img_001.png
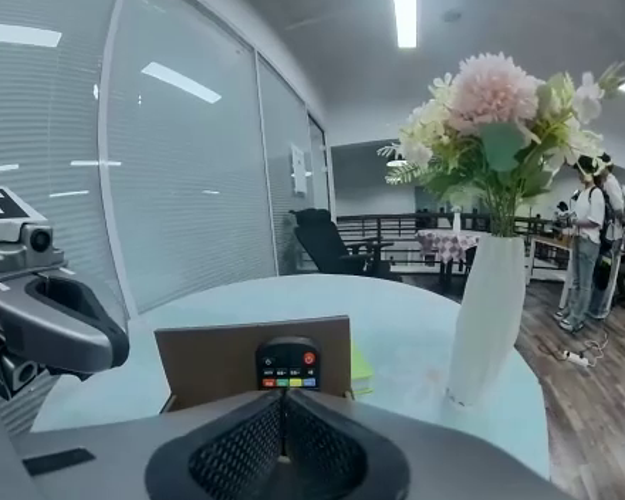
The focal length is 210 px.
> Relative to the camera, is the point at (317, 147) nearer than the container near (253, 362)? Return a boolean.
false
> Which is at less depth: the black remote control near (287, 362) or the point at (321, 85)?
The black remote control near (287, 362) is closer.
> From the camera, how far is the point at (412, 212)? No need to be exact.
The camera is 4.0 m from the point at (412, 212).
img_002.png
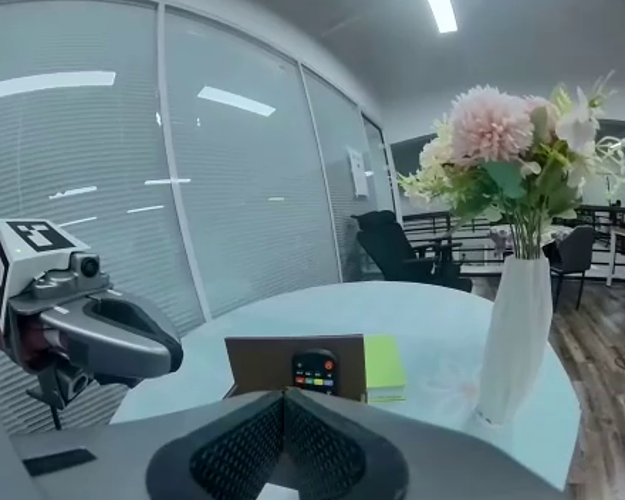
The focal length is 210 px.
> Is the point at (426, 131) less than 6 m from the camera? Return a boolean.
true
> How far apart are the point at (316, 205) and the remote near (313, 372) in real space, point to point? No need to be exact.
About 1.4 m.
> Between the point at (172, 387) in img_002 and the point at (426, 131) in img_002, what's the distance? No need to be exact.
Around 3.9 m, point to point.
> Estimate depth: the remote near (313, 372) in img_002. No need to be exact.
I'd estimate 0.2 m.
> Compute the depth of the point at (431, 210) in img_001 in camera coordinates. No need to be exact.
3.9 m or so.
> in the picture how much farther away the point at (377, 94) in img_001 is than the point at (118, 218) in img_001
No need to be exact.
2.5 m farther.
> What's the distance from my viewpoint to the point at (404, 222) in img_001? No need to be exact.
Roughly 3.9 m from the viewpoint.
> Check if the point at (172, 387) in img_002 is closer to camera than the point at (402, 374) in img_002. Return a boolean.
false
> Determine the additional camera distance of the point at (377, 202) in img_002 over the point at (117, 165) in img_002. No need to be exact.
It's 2.0 m farther away.
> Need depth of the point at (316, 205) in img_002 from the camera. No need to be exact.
The point at (316, 205) in img_002 sits about 1.5 m away.
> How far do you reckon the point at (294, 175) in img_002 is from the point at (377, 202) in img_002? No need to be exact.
Close to 1.5 m.
